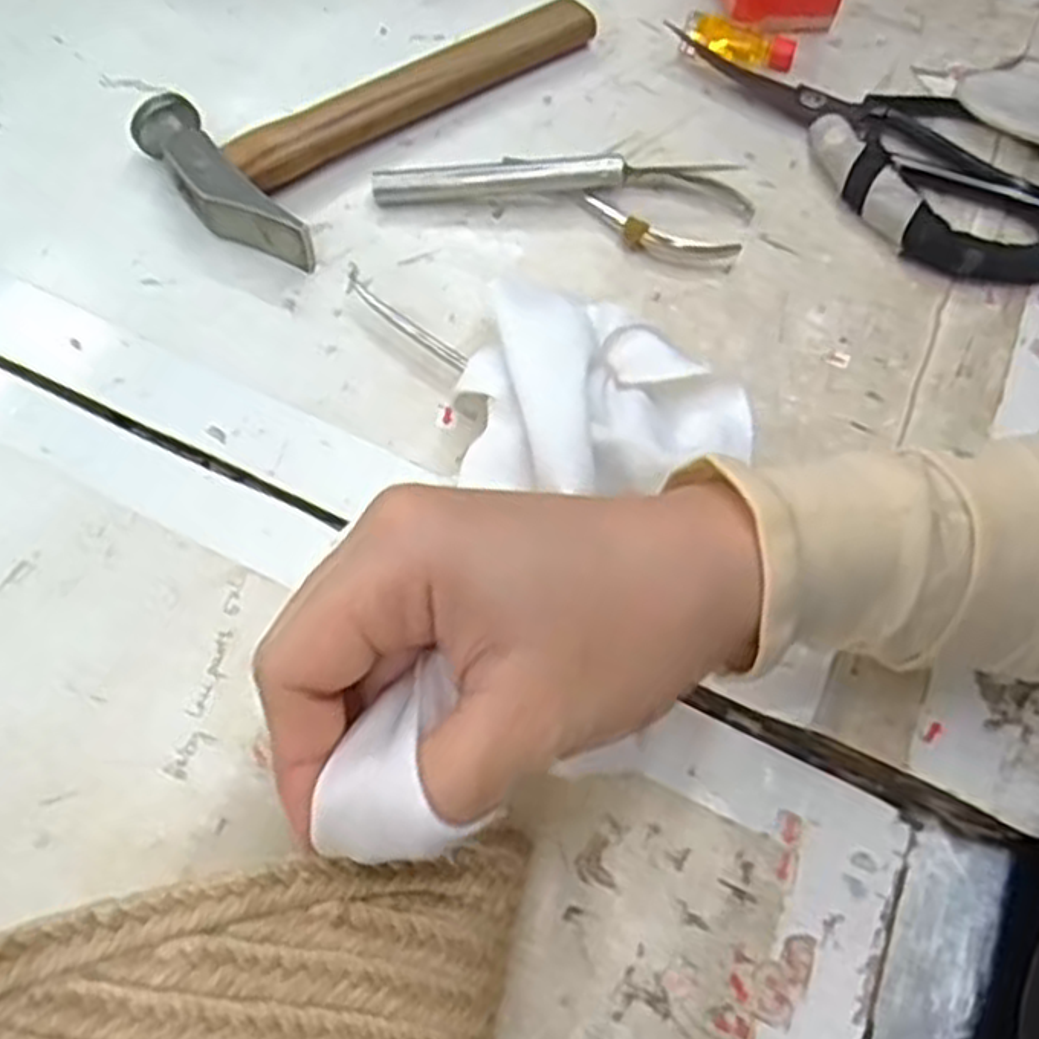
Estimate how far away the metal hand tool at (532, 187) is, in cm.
42.1
